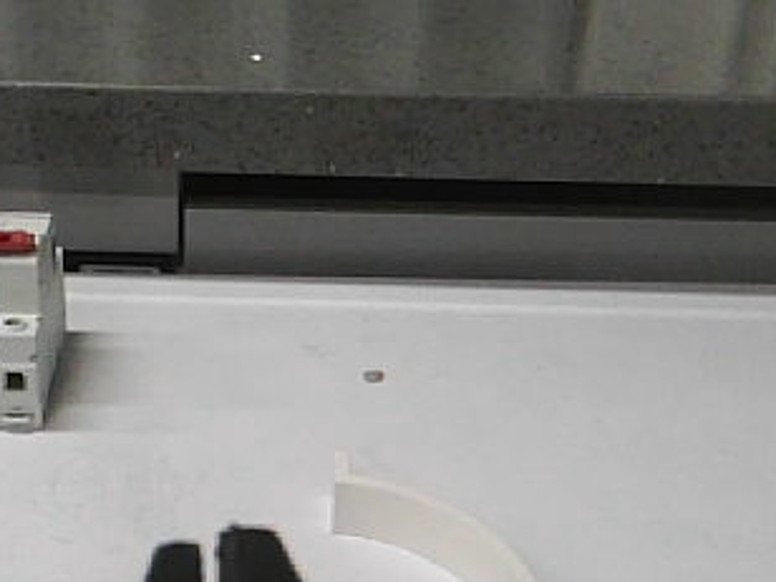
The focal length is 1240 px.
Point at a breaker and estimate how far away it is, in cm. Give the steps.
Position in the image: (3, 258)
Edges: (3, 212), (3, 429)
Size in the image = 429 - 212 = 217 px
True size ≈ 8.3 cm
Distance from the camera = focal length * true size / size in the image = 1240 * 8.3 / 217 = 47.4 cm
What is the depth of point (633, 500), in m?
0.438
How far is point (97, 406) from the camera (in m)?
0.489
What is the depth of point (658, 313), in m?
0.561
